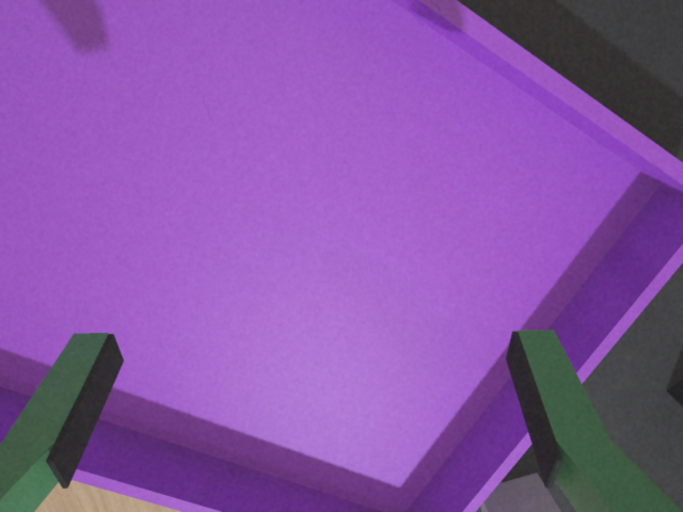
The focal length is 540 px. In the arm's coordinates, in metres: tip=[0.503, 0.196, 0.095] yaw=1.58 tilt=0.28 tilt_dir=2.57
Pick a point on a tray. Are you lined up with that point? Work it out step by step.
Tray: at (310, 241)
Going straight down, the gripper lands at: (292, 225)
Error right in the image ~ 0.006 m
Error up in the image ~ -0.008 m
Image right, in the arm's axes = (cos(yaw), sin(yaw)) = (cos(1.58), sin(1.58)) = (-0.009, 1.000)
Image up, in the arm's axes = (-sin(yaw), cos(yaw)) = (-1.000, -0.009)
Move = error right * image right + error up * image up = 0.006 * (-0.009, 1.000) + (-0.008) * (-1.000, -0.009) = (0.008, 0.006) m
Goal = tip + move = (0.503, 0.196) + (0.008, 0.006) = (0.511, 0.202) m
Length of the move = sqrt(0.008**2 + 0.006**2) = 0.010 m
Lined up (within 0.02 m)? 0.010 < 0.02, so yes
